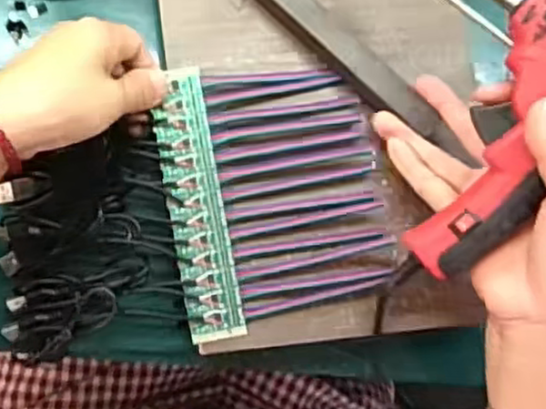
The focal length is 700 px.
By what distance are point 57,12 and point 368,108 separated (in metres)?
0.217

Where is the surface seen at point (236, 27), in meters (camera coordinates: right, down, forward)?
(-0.024, -0.114, 0.455)

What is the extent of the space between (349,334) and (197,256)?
0.103m

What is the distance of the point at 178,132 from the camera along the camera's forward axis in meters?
0.422

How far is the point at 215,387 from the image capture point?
1.872ft

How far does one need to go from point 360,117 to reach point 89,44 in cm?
17.6

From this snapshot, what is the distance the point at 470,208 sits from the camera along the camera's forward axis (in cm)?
39.2

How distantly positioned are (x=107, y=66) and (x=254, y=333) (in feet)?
0.581

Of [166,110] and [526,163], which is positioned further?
[166,110]

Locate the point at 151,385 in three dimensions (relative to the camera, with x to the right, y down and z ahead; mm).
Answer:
(-93, 139, 524)

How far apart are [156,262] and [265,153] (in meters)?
0.098

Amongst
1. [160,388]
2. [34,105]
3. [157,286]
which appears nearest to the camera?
[34,105]

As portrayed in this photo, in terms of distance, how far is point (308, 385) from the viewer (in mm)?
573

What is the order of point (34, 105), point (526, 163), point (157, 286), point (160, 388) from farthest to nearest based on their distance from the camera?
1. point (160, 388)
2. point (157, 286)
3. point (526, 163)
4. point (34, 105)

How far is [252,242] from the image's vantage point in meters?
0.436

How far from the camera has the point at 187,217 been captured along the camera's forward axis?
1.367 feet

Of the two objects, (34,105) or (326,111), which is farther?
(326,111)

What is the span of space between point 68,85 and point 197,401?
12.44 inches

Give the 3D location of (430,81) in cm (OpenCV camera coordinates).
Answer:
(9.5, -7.5, 44.2)

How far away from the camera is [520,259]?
0.386 meters

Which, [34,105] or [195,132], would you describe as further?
[195,132]

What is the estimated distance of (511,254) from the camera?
39.0 centimetres

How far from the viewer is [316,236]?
0.443m
